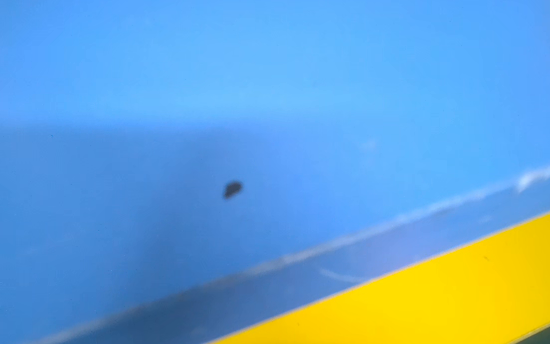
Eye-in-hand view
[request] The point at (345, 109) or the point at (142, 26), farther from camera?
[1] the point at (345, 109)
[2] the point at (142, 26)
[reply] [2]
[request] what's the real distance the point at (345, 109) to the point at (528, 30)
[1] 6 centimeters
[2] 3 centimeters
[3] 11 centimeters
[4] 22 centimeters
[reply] [1]
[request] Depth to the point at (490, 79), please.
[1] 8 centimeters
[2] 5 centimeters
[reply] [1]
